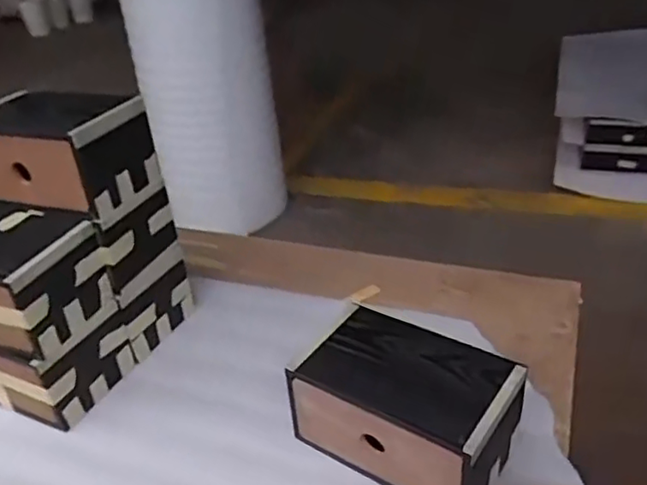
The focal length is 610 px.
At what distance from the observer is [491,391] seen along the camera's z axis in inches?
24.17

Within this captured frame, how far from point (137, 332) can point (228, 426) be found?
206 mm

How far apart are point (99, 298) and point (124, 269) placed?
5.3cm

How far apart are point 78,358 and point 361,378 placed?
0.37 meters

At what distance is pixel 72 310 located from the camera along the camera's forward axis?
725 millimetres

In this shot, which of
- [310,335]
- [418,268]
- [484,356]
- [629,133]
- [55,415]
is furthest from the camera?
[629,133]

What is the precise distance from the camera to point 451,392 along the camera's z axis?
2.046 ft

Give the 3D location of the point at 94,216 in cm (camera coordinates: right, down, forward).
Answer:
(-28.2, -3.2, 74.4)

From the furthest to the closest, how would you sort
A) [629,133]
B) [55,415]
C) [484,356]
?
1. [629,133]
2. [55,415]
3. [484,356]

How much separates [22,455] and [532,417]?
598 mm

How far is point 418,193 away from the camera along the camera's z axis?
230.9 cm

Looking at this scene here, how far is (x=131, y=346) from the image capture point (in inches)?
32.42

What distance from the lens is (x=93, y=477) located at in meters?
0.67

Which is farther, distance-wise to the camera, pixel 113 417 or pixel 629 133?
pixel 629 133

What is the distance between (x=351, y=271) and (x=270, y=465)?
419 millimetres

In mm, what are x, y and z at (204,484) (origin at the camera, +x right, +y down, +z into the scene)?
(-127, 260, 648)

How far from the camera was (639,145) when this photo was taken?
2.16 metres

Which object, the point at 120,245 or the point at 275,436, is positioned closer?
the point at 275,436

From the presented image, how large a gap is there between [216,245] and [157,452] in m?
0.49

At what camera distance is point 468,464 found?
1.853ft

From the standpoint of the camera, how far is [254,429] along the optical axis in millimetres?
708

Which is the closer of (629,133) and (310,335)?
(310,335)

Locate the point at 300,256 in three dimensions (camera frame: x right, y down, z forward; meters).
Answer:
(-0.039, 0.024, 1.047)
